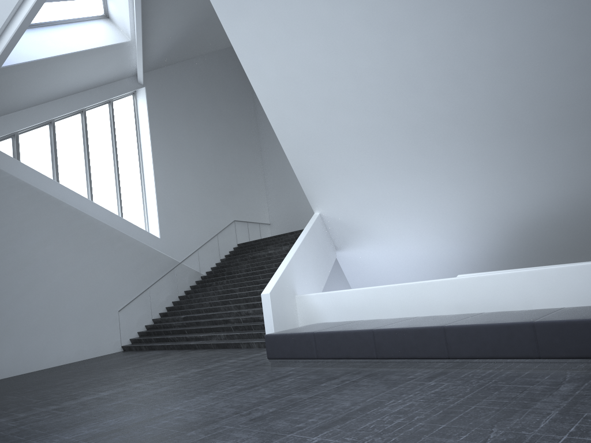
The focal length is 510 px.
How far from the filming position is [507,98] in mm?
10226

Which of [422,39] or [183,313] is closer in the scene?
[422,39]

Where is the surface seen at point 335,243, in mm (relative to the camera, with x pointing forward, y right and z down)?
(18894, 1481, 799)

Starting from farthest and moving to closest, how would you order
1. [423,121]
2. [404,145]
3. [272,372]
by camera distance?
[404,145], [423,121], [272,372]

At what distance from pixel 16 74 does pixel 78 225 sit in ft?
15.5

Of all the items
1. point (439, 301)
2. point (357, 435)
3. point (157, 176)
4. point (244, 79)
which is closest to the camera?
point (357, 435)

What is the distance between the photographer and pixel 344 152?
14204 mm

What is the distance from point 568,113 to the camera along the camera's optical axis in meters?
9.82

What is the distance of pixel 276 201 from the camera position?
26336 mm

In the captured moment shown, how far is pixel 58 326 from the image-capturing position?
14.4 meters

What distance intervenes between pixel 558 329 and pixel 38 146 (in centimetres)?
1496

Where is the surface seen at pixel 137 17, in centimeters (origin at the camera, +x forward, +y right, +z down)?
(1481, -457, -592)

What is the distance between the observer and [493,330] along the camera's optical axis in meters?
6.39

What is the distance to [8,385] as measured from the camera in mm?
11320

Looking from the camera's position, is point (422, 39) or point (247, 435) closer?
point (247, 435)

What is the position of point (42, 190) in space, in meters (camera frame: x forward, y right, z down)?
(14.73, -7.27, -0.89)

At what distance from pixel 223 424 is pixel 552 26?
812 centimetres

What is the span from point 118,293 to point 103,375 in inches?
237

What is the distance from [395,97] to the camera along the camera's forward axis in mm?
11635

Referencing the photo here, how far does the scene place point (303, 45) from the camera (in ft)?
38.4

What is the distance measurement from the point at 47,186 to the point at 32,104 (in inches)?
94.2

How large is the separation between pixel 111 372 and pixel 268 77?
8021mm

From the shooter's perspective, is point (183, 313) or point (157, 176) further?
point (157, 176)
